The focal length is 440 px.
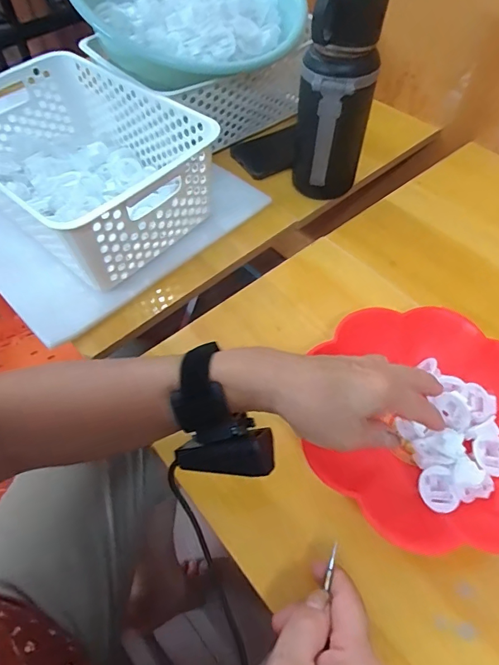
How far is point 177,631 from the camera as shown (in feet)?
2.294

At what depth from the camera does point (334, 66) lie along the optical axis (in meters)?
0.443

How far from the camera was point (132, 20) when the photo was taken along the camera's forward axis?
0.522 m

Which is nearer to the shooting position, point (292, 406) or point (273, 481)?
point (292, 406)

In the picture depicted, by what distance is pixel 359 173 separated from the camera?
0.590 m

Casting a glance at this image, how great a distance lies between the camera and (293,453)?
39.3 cm

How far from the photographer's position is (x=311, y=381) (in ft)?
0.950

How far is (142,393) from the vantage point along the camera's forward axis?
29.2 centimetres

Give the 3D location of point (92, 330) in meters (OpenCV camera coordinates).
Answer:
(-0.166, -0.003, 0.460)

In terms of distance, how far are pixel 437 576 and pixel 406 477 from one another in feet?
0.228

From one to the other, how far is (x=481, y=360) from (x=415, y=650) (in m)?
0.226

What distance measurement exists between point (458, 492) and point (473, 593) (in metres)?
0.066

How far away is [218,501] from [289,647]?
0.492 feet

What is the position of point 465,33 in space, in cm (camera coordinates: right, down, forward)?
(28.4, -39.7, 57.9)

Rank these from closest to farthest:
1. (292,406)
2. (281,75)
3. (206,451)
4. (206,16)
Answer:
(292,406) < (206,451) < (206,16) < (281,75)

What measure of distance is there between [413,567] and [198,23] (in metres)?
0.590

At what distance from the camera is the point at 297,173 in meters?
0.549

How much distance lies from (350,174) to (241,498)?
39.5 cm

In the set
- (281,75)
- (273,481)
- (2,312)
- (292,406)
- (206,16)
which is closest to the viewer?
(292,406)

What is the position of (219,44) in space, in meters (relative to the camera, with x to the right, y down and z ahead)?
(-0.036, -0.343, 0.511)

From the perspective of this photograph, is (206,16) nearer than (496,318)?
No

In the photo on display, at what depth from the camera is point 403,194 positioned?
22.86 inches

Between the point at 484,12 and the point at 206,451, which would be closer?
the point at 206,451
